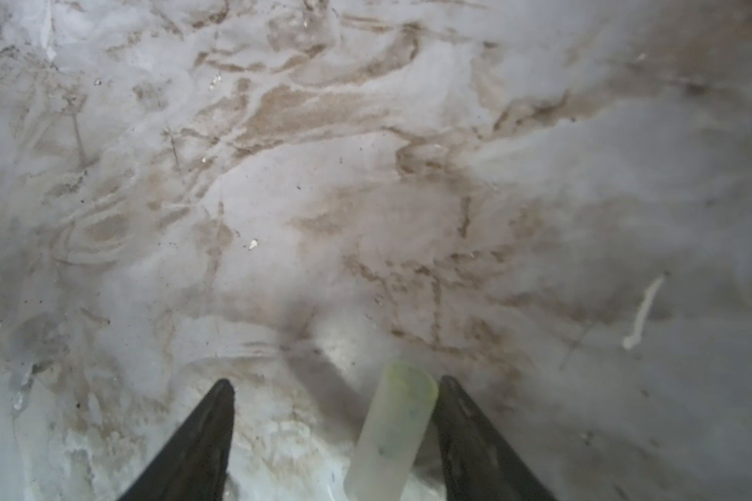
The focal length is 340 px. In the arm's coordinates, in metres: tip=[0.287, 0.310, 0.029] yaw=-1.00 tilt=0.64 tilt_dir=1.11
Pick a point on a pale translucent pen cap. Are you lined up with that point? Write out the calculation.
Pale translucent pen cap: pixel (392, 433)
Where the gripper would land if lowered vertically: (351, 380)
Gap right in the picture ≈ 0.013 m
Gap up in the picture ≈ -0.012 m
Picture right, in the arm's axes = (cos(yaw), sin(yaw)) = (cos(-1.00), sin(-1.00)) = (0.540, -0.841)
Picture up, in the arm's axes = (-sin(yaw), cos(yaw)) = (0.841, 0.540)
Move = gap right * picture right + gap up * picture up = 0.013 * (0.540, -0.841) + (-0.012) * (0.841, 0.540) = (-0.003, -0.017) m
Target = tip + move = (0.287, 0.310) + (-0.003, -0.017) = (0.284, 0.293) m
Length of the move = sqrt((-0.003)^2 + (-0.017)^2) = 0.017 m
Lined up (within 0.02 m)? 0.017 < 0.02, so yes
